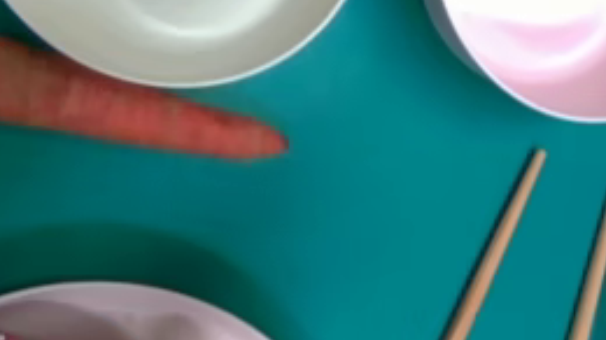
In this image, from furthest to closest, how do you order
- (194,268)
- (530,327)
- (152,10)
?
(530,327) → (194,268) → (152,10)

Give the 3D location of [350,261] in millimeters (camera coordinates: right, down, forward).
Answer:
(18, 35, 289)

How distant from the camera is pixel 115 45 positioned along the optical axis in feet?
0.767

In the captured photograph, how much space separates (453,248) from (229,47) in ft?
0.392

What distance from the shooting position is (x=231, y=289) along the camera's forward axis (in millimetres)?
282

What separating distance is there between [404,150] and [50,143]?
5.04 inches

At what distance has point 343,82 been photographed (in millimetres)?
281

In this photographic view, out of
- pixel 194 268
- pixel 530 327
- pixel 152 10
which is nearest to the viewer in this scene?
pixel 152 10

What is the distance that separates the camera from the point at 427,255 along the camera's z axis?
0.967 ft

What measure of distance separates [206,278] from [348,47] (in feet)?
0.326

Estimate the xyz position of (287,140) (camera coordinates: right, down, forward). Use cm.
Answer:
(-0.5, -1.1, 27.4)

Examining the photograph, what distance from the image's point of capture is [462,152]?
0.293 metres

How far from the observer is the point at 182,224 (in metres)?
0.276

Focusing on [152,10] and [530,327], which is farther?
[530,327]

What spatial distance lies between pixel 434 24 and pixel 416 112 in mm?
39

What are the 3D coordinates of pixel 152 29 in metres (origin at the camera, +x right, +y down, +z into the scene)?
(-0.050, -0.047, 0.252)

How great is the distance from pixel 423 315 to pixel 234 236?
81 millimetres

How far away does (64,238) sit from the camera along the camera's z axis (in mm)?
268

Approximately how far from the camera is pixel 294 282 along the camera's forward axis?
0.938ft

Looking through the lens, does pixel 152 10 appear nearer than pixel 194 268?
Yes

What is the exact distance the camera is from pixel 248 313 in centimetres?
28.4

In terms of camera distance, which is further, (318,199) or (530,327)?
(530,327)

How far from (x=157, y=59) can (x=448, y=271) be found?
0.140m
